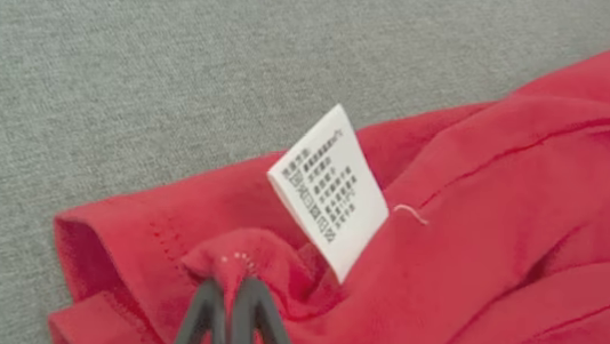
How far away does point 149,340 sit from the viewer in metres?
0.116

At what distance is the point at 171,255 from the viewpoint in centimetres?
12.4

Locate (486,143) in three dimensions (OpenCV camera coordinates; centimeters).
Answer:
(5.6, -0.8, 18.8)

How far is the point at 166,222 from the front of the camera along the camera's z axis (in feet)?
0.420

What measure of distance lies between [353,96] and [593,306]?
104 millimetres

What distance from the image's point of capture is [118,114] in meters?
0.163

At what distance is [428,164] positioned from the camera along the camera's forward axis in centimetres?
17.0

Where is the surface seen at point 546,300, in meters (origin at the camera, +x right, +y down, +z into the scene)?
(0.072, 0.039, 0.173)

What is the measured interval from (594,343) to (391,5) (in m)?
0.153

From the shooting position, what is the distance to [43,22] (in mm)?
173

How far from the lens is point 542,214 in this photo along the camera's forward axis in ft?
0.630

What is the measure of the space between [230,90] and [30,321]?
0.323ft

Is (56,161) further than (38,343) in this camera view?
Yes

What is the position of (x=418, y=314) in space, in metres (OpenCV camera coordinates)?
(0.028, 0.035, 0.137)

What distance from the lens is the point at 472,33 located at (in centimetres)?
26.7

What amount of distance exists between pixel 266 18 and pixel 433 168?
0.287ft

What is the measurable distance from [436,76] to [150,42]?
113mm

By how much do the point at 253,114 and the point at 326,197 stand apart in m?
0.065

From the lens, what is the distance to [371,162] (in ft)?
0.600
